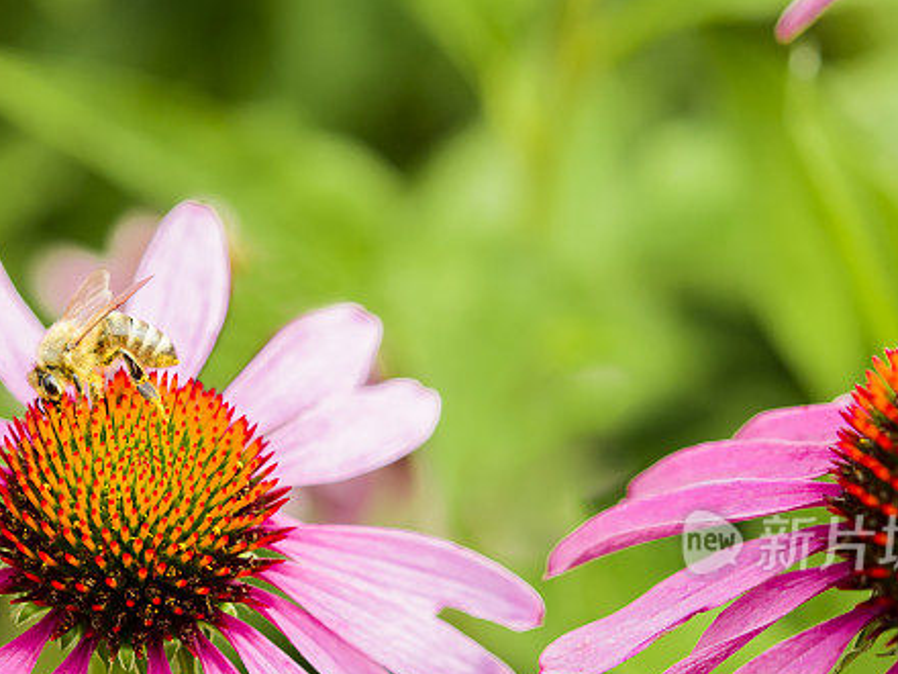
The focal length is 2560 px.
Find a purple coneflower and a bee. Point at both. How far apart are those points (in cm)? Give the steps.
Purple coneflower: pixel (135, 597), depth: about 25.2 cm
Bee: pixel (98, 344), depth: about 27.2 cm
Gap across the image: about 2.7 cm
Depth gap = 27.2 - 25.2 = 2.0 cm
Total distance = sqrt(gap across the image^2 + depth gap^2) = sqrt(2.7^2 + 2.0^2) = 3.4 cm
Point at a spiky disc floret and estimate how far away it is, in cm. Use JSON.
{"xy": [133, 511], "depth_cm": 25.5}
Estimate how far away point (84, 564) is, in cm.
25.0
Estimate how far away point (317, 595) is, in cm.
25.7
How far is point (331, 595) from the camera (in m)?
0.26
